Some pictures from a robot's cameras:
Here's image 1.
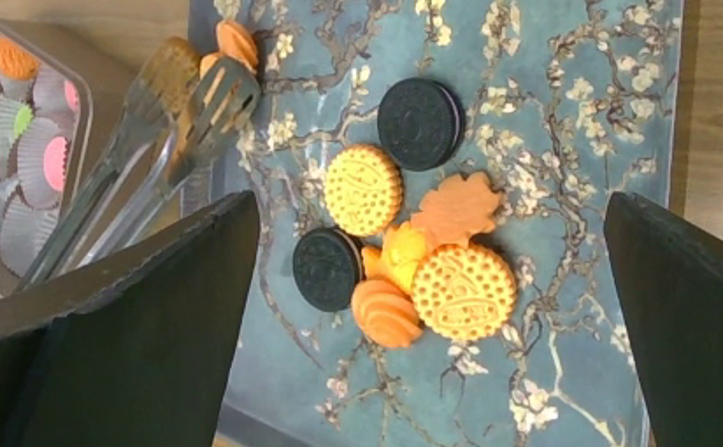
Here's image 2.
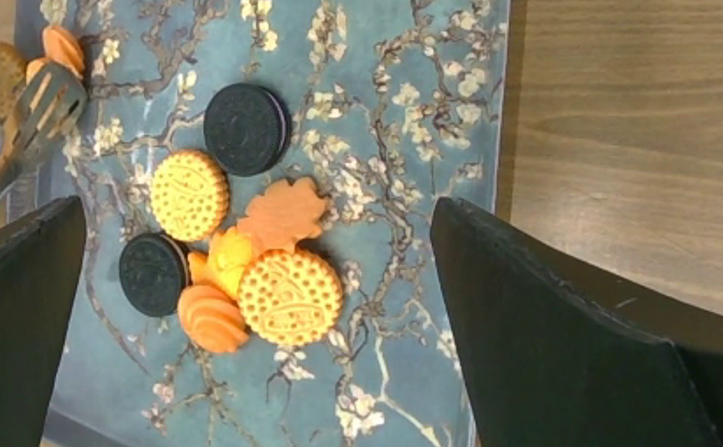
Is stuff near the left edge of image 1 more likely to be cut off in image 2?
Yes
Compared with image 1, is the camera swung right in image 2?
Yes
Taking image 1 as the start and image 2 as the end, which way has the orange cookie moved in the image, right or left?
Left
